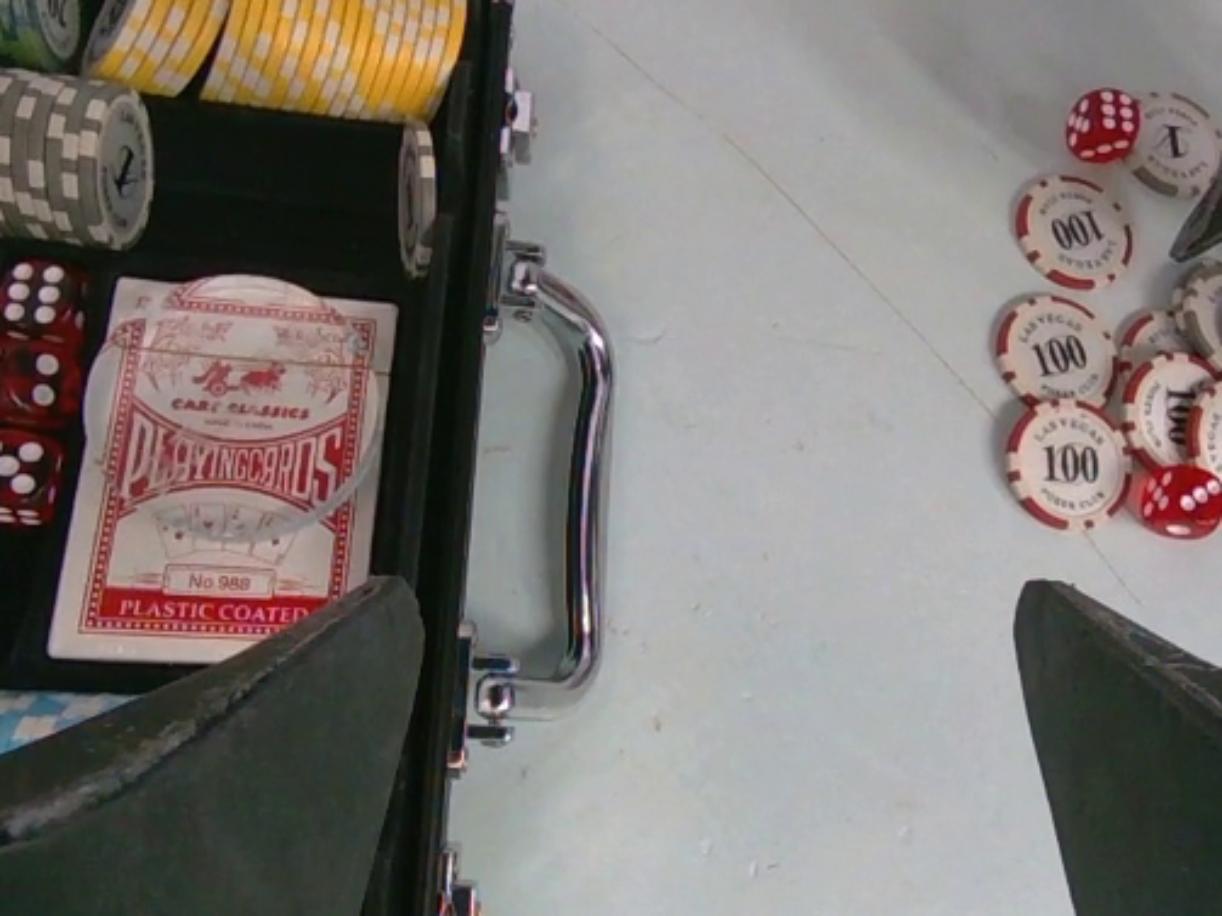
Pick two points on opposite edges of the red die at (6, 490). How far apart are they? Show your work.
Physical span ≈ 2.1 cm
Edges: (2, 524), (15, 430)
Span in the image = √((15 - 2)² + (524 - 430)²) = 95 px
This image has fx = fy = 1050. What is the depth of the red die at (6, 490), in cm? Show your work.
Distance = focal length × physical span / span in the image = 1050 × 2.1 / 95 = 23.2 cm
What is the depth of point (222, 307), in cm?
24.6
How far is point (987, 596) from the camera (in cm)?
29.9
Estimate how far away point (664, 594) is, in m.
0.280
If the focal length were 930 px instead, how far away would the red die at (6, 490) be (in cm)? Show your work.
Distance = focal length × physical span / span in the image = 930 × 2.1 / 95 = 20.6 cm
